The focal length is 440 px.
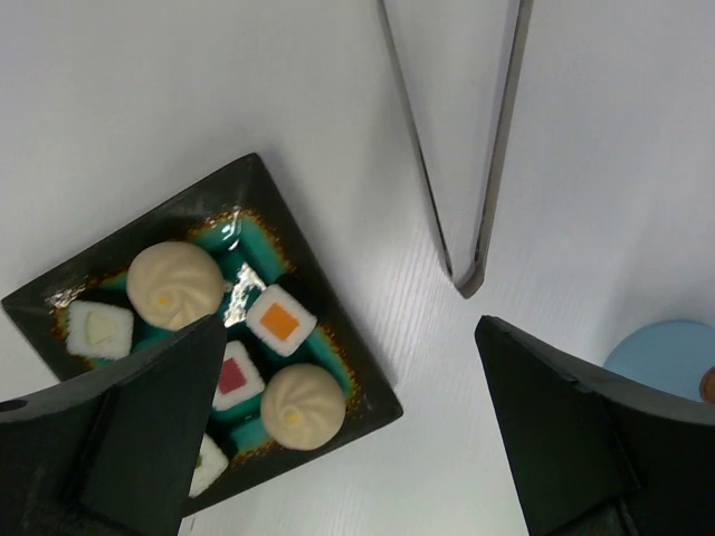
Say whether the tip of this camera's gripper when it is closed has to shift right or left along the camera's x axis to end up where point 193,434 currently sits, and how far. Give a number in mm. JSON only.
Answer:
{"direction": "left", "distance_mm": 44}

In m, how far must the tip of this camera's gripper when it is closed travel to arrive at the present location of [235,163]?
0.161

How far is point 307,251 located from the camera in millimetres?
278

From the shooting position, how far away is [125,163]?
291 millimetres

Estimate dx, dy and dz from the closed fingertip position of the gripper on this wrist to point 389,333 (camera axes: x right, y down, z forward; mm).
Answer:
(24, 25, 168)

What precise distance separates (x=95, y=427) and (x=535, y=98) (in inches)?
11.57

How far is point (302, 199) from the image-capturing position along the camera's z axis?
29.5 centimetres

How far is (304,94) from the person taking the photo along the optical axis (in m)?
0.280

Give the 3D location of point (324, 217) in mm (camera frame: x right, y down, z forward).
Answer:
(-24, -38, 298)

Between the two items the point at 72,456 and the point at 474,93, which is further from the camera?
the point at 474,93

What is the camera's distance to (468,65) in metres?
0.275

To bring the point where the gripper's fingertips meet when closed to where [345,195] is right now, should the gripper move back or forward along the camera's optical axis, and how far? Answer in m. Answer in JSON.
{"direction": "forward", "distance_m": 0.145}

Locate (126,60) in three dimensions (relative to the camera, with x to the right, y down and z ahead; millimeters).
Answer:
(-149, -135, 275)

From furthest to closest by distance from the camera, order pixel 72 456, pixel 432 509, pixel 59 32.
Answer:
pixel 432 509 > pixel 59 32 > pixel 72 456

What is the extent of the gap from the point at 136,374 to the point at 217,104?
23.4 cm

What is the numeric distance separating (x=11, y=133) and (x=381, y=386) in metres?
0.301

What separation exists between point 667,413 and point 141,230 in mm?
287

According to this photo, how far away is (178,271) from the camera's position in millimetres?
264

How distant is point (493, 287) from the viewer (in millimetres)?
309

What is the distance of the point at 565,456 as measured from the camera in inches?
3.53

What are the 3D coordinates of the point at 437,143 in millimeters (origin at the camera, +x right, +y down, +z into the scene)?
(51, -85, 286)

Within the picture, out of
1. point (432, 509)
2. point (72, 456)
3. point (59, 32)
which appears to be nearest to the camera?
point (72, 456)

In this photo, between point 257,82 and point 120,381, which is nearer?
point 120,381

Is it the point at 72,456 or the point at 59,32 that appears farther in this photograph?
the point at 59,32

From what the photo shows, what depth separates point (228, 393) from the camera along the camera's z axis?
0.293 m

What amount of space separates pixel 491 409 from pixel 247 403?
0.184 m

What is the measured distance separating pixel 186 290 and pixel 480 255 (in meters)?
0.196
